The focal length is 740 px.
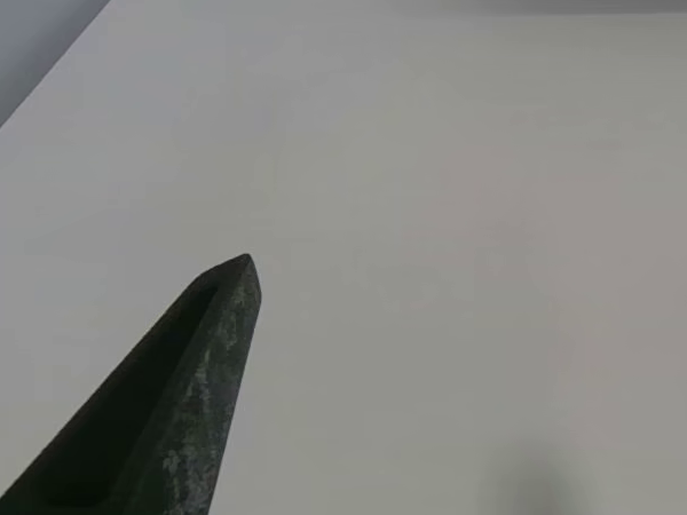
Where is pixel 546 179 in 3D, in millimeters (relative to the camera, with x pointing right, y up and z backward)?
(81, 31, -288)

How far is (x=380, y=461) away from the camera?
0.203 meters

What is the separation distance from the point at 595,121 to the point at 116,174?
0.676 feet

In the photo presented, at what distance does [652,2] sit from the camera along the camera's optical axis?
0.398 metres

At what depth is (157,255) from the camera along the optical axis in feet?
0.940

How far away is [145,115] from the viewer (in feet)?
1.210

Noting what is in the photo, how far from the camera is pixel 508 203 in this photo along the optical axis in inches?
11.04

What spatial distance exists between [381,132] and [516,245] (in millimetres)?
97

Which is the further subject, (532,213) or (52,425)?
(532,213)

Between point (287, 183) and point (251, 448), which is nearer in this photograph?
point (251, 448)

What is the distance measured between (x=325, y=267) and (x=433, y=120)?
10.2cm

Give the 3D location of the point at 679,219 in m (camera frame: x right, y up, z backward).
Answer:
(0.125, 0.015, -0.259)

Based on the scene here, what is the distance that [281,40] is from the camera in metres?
0.412

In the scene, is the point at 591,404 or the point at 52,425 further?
the point at 52,425

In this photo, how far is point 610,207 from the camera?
270 millimetres

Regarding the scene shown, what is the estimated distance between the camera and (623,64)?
1.148 feet

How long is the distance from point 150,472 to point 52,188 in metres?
0.272

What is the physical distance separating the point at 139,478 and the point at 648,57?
0.345 metres

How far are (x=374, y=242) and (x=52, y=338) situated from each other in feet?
0.369

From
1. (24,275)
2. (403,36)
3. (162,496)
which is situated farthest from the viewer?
(403,36)

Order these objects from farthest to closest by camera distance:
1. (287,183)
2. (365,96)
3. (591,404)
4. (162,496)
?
(365,96), (287,183), (591,404), (162,496)

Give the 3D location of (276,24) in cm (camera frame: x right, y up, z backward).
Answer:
(-3.4, 12.8, -42.8)

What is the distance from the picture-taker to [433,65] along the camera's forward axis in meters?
0.371
